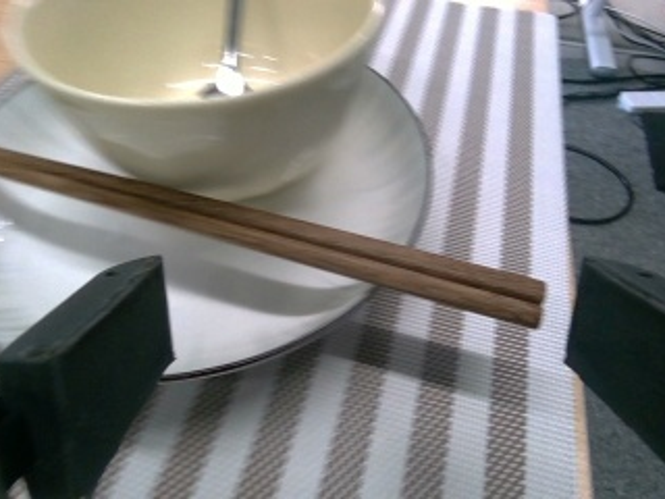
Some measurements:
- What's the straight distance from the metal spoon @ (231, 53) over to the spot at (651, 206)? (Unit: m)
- 1.203 metres
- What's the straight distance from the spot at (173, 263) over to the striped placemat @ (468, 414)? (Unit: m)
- 0.114 metres
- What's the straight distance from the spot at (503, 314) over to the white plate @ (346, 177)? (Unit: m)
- 0.095 metres
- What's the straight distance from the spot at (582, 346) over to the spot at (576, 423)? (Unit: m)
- 0.064 metres
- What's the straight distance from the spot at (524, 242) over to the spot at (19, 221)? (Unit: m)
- 0.197 metres
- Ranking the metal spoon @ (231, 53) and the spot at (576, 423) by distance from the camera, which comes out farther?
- the metal spoon @ (231, 53)
